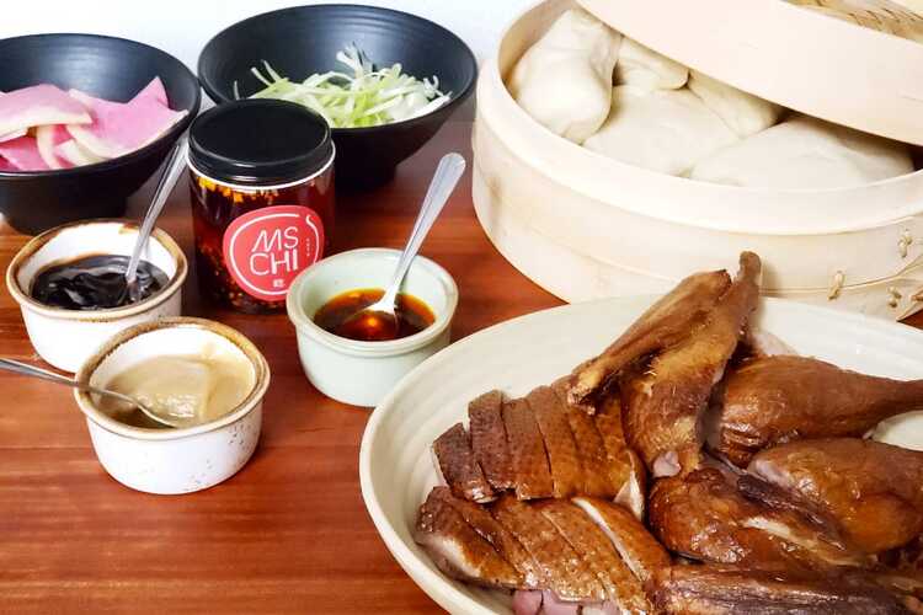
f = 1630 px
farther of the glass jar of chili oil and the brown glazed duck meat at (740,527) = the glass jar of chili oil
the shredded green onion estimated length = 11.9 centimetres
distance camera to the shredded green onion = 90.0 centimetres
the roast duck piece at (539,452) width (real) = 4.7 centimetres
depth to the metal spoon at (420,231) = 79.2 centimetres
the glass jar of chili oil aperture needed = 6.6 centimetres
